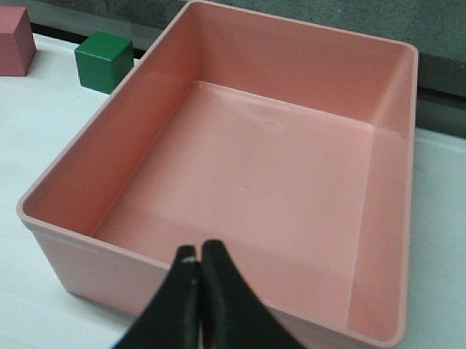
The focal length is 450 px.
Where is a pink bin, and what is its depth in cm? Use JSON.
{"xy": [257, 133], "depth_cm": 49.5}
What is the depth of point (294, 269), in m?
0.379
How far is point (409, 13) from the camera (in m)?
0.512
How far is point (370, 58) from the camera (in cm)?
46.5
